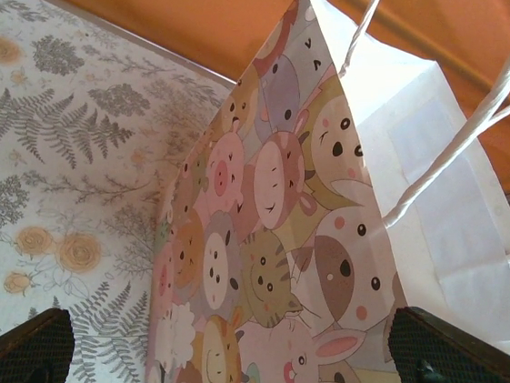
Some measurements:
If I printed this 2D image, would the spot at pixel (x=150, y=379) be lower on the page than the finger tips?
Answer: yes
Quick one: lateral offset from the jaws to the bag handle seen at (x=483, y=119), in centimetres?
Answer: right 6.5 cm
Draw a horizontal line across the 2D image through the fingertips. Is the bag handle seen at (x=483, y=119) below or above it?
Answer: above
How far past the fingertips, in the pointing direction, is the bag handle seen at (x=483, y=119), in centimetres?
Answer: around 2.1 cm
